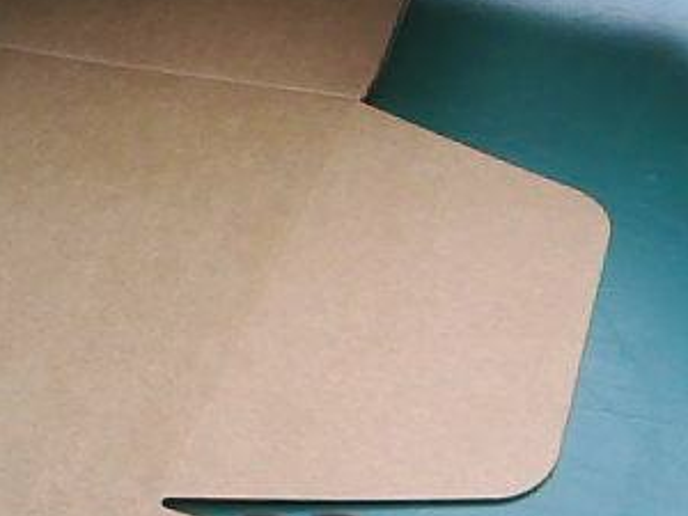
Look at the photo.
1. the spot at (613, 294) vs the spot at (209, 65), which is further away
the spot at (209, 65)
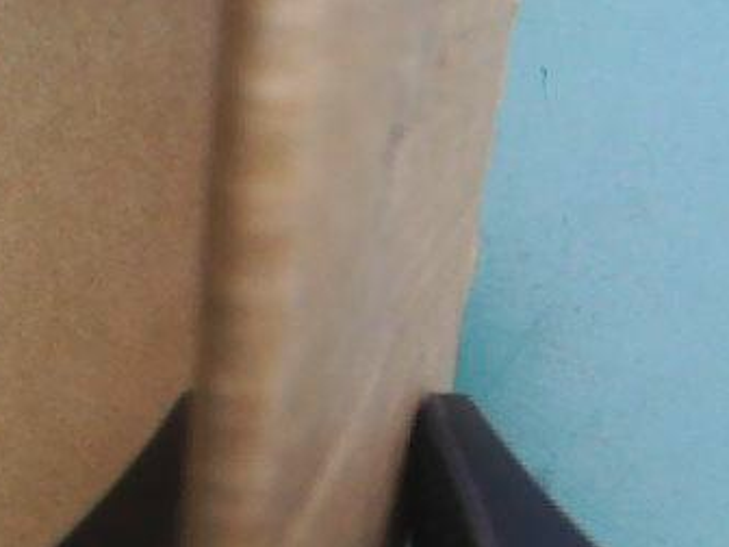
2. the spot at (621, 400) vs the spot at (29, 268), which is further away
the spot at (621, 400)
